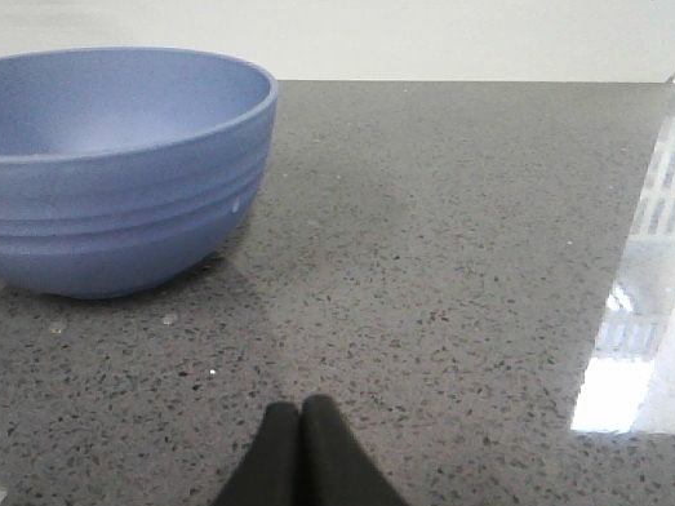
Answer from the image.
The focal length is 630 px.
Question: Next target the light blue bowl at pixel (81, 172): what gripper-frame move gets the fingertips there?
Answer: I'd say 6.3 cm left, 3.4 cm up and 8.4 cm forward.

